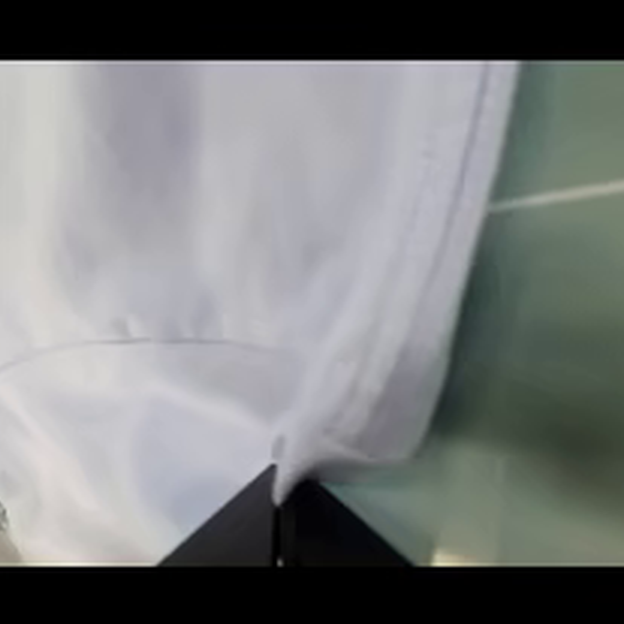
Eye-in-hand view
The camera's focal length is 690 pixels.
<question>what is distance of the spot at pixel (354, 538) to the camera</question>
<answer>Roughly 14.1 cm.</answer>
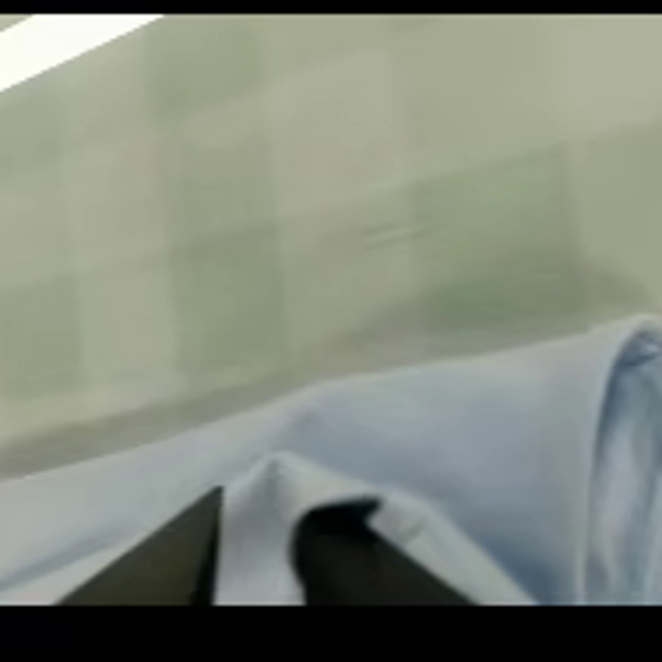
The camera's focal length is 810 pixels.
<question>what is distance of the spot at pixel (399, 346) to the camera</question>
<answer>Roughly 22.2 cm.</answer>
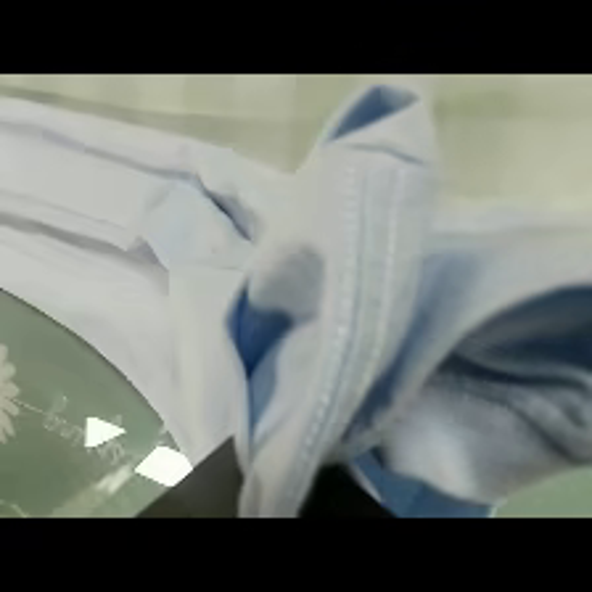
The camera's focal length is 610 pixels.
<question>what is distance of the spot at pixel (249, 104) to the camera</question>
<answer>Roughly 35.4 cm.</answer>
